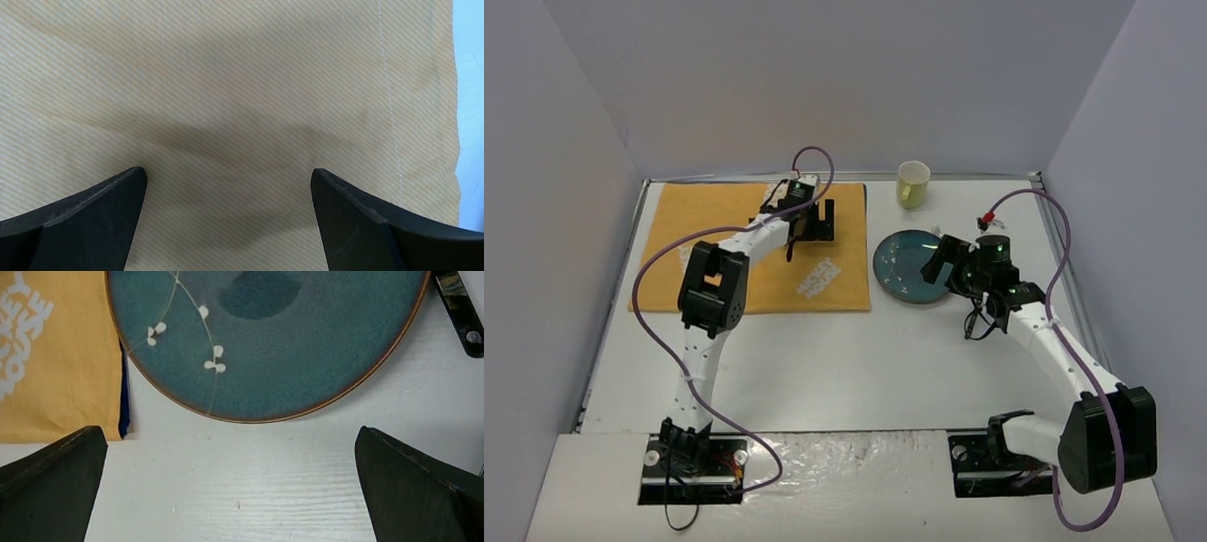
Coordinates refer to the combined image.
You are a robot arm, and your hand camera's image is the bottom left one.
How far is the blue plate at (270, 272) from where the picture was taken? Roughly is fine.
271 mm
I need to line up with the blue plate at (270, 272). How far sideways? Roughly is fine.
Right 26 mm
